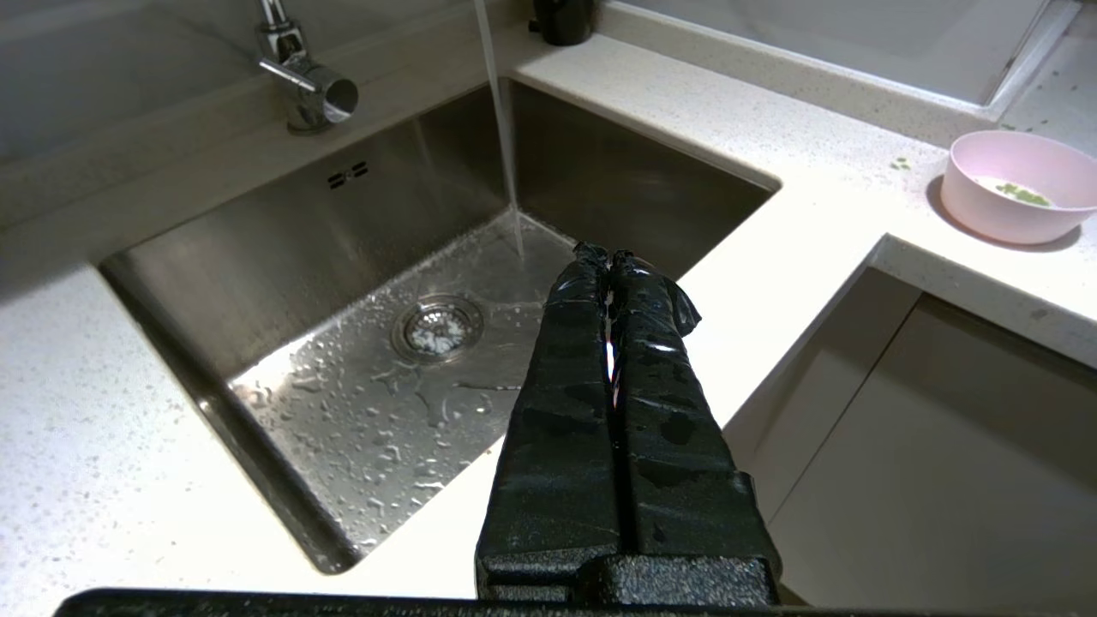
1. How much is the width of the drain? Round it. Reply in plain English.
I'd put it at 11 centimetres.
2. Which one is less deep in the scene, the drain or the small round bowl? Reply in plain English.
I'd say the small round bowl.
